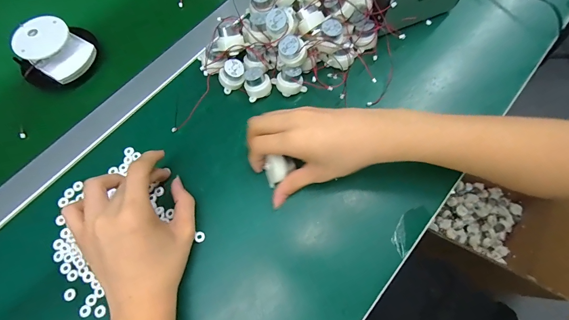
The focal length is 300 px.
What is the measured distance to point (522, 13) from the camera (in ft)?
1.372

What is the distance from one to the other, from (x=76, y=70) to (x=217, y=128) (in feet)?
0.631

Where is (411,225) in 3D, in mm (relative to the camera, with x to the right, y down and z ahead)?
(137, 70, 325)

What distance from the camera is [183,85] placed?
0.376m

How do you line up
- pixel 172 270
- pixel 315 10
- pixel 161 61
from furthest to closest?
pixel 161 61
pixel 315 10
pixel 172 270

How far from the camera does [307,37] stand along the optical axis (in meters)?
0.360

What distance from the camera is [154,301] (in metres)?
0.258

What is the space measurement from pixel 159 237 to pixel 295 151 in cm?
14.6

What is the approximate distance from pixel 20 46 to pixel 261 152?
313 millimetres

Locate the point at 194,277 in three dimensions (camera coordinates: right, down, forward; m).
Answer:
(-0.090, 0.117, 0.300)

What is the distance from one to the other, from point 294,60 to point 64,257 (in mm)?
324

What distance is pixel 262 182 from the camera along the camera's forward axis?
1.155 feet

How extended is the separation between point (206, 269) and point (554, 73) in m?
1.595

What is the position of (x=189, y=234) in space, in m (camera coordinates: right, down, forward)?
(-0.094, 0.074, 0.299)

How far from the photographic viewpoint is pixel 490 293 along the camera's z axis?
691 millimetres

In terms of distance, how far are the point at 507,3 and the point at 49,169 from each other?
2.098 ft

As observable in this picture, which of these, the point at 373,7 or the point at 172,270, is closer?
the point at 172,270

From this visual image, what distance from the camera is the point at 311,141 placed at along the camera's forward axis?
0.283 meters

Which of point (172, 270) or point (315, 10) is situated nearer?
point (172, 270)

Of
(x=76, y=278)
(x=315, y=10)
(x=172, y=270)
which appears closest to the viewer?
(x=172, y=270)

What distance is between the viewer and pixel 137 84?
383 mm

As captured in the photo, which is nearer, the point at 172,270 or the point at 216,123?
the point at 172,270

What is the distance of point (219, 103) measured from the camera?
1.229 feet
